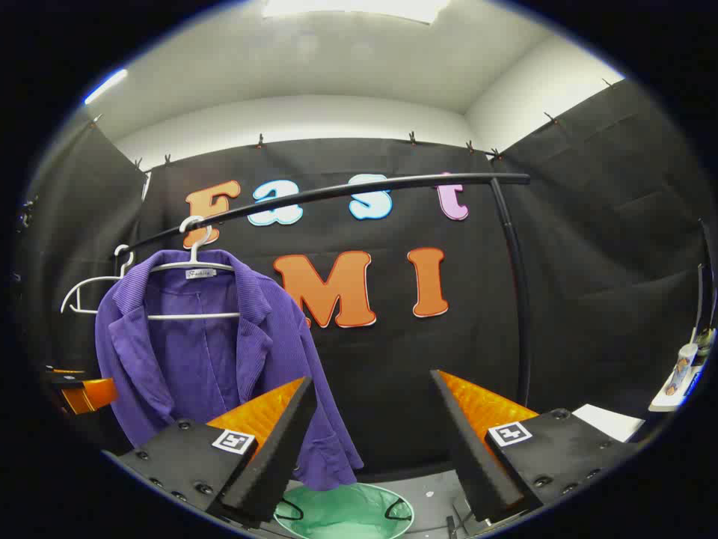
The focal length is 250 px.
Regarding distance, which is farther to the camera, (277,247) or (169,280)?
(277,247)

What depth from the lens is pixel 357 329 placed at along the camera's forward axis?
3.000 feet

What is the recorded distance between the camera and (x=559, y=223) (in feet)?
3.091

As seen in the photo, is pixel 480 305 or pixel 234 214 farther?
pixel 480 305

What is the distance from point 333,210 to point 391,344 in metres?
0.671

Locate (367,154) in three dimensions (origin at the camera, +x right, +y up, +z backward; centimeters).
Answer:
(4.1, 68.0, -113.0)

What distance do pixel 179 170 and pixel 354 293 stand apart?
1094 millimetres

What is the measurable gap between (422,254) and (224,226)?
86.0cm

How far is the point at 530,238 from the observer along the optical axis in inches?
44.10

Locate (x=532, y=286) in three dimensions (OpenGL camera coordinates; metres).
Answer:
(0.953, -0.099, -1.081)

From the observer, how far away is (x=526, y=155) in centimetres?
109.3

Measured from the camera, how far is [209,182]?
34.97 inches

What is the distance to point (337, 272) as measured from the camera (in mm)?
928

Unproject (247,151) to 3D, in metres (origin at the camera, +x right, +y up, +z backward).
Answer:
(-0.547, 0.658, -0.964)

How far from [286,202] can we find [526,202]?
1413mm

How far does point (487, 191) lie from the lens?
118.7 cm

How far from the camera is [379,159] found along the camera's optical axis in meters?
1.142

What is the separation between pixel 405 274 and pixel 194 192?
1041 mm

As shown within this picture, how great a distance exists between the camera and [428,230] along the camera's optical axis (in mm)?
1043

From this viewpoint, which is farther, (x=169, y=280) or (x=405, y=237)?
(x=405, y=237)

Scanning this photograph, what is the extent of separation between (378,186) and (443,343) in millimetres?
865
